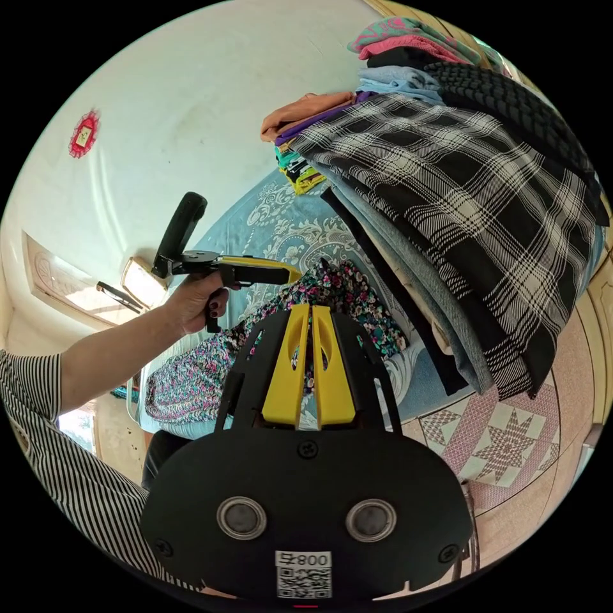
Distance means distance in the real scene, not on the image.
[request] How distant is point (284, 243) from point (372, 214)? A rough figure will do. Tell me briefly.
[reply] Close to 0.31 m.
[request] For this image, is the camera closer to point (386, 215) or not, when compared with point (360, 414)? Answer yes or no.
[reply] no
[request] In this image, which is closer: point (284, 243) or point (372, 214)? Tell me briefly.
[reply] The nearer one is point (372, 214).
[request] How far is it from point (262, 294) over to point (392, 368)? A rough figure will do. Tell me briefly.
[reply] Approximately 0.30 m.
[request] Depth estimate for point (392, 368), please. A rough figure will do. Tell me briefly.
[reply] Its depth is about 0.20 m.
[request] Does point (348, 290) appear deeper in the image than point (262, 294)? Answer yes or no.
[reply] no
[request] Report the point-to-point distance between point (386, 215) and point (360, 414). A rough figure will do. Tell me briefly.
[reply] Roughly 0.15 m in a straight line.
